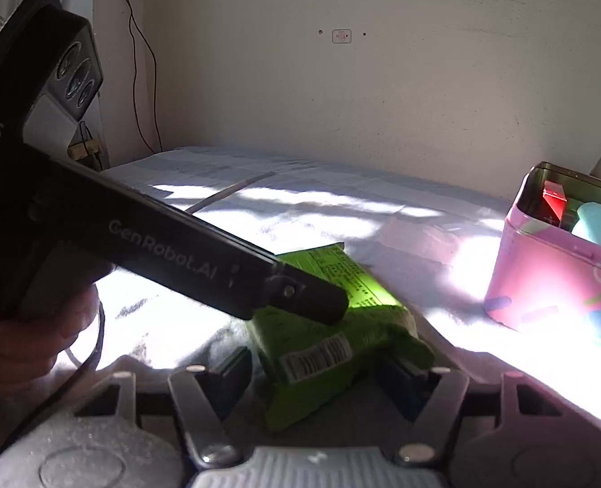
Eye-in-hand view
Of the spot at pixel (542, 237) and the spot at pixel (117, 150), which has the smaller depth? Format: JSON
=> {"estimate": "spot at pixel (542, 237)"}
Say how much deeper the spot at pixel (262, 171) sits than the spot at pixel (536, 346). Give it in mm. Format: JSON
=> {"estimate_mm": 341}
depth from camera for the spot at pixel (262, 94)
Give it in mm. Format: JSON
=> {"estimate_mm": 584}
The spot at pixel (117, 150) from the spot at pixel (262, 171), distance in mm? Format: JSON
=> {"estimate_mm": 511}
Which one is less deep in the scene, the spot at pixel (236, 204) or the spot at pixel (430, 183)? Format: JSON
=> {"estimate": "spot at pixel (236, 204)"}
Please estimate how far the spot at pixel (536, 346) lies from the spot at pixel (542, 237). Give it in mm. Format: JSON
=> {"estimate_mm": 64}
